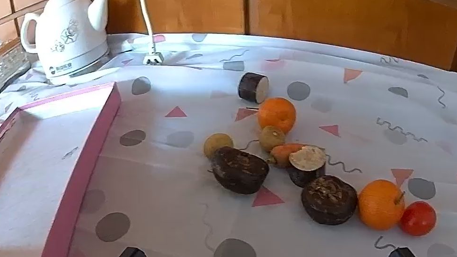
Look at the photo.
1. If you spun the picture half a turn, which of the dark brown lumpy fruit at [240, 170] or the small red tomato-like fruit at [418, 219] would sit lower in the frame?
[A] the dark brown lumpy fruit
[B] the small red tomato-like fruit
A
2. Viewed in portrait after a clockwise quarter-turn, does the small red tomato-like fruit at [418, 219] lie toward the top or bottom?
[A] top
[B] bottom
B
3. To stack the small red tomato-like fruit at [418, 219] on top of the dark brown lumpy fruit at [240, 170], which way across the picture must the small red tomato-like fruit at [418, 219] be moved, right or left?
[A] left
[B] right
A
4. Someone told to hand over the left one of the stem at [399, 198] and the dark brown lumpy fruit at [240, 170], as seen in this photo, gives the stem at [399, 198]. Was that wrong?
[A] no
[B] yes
B
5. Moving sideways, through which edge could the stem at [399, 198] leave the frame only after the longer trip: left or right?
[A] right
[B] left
B
